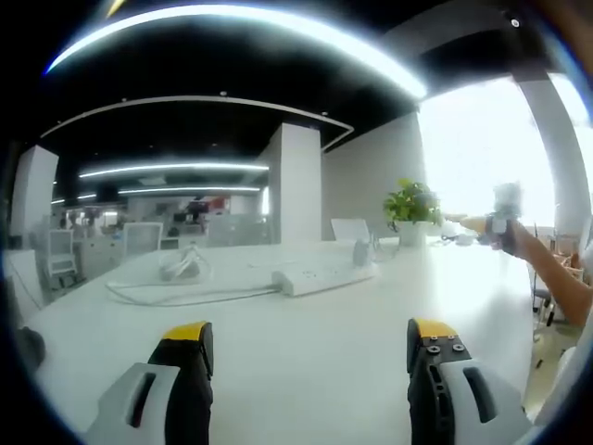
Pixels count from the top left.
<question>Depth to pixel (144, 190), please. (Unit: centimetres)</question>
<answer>342.6 cm</answer>
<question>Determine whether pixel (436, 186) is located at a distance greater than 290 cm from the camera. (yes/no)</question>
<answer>no</answer>
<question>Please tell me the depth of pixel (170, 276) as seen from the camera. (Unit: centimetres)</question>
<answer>33.4 cm</answer>
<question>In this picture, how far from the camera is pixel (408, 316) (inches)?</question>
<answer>7.4 in</answer>
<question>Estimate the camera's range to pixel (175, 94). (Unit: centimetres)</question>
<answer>194.6 cm</answer>
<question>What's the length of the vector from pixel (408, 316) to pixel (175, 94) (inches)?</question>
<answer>135.9 in</answer>
